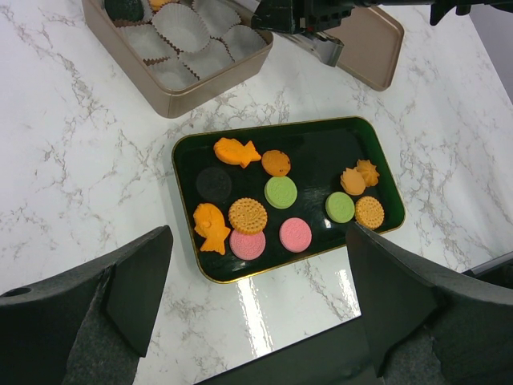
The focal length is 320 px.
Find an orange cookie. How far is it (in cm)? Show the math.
Position in the image: (275, 160)
Edge pixels: (262, 163), (289, 163)
Span in the image = 289 - 262 = 27 px
Physical span: about 3.8 cm
Distance from the camera = focal length * physical span / span in the image = 320 * 3.8 / 27 = 45.0 cm
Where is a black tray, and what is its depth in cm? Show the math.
Position in the image: (321, 147)
Edge pixels: (267, 126), (307, 257)
Span in the image = sqrt((307 - 267)^2 + (257 - 126)^2) = 137 px
Physical span: about 18.2 cm
Distance from the camera = focal length * physical span / span in the image = 320 * 18.2 / 137 = 42.5 cm
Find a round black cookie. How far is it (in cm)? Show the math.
Position in the image: (212, 180)
Edge pixels: (196, 184), (231, 184)
Span in the image = 231 - 196 = 35 px
Physical span: about 4.2 cm
Distance from the camera = focal length * physical span / span in the image = 320 * 4.2 / 35 = 38.4 cm
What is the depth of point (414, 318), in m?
0.082
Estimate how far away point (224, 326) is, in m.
0.356
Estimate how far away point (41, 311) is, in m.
0.063
